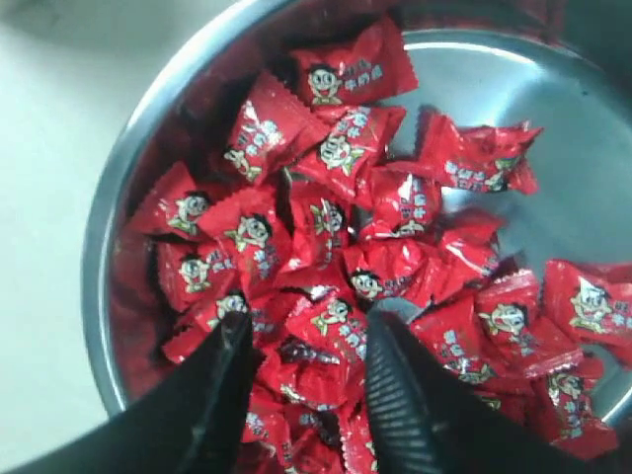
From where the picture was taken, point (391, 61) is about 159 mm away.
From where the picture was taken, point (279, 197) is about 171 mm away.
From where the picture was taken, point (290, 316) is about 186 mm away.
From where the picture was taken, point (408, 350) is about 96 mm away.
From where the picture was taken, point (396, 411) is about 90 mm away.
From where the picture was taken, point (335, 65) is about 156 mm away.
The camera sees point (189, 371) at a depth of 86 mm.
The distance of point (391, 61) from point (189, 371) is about 117 mm.
